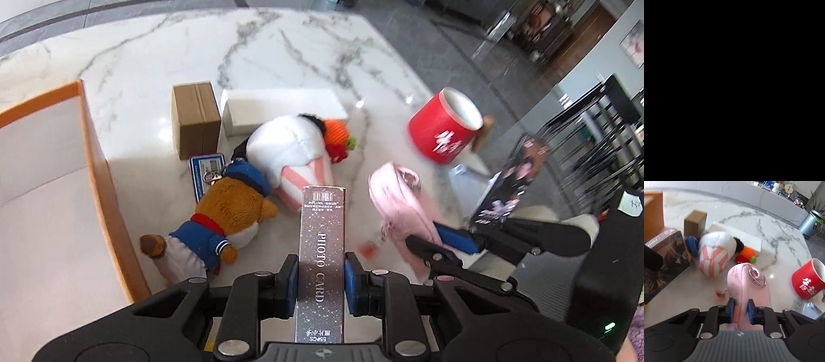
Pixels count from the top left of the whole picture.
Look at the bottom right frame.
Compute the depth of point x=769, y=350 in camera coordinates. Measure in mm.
42
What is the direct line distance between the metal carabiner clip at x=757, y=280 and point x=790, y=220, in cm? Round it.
184
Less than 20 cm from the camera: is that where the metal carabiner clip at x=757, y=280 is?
yes
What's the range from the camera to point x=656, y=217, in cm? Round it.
24
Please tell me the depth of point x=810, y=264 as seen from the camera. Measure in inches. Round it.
10
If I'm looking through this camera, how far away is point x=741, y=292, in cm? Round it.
13
